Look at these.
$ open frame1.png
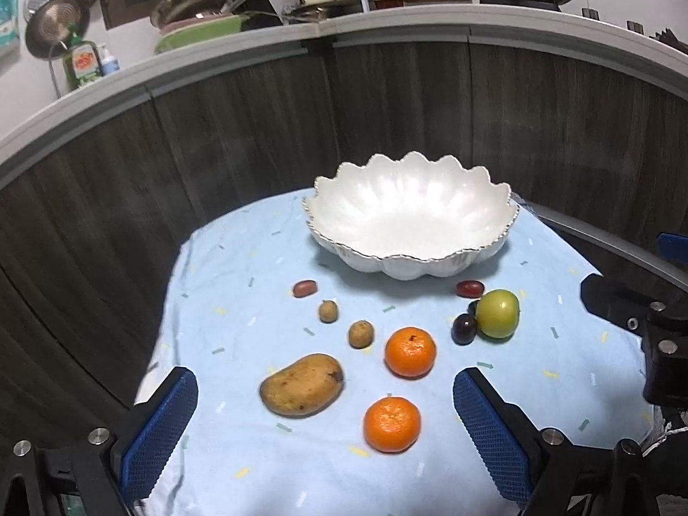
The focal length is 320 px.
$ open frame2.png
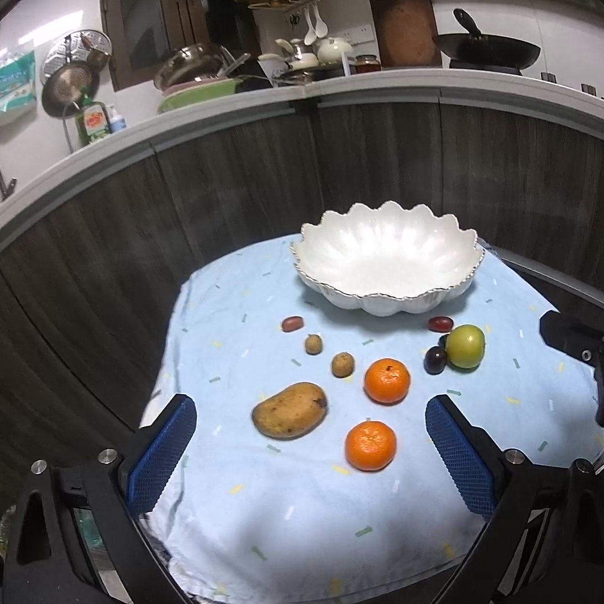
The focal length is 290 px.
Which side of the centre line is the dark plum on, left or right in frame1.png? right
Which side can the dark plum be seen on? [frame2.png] right
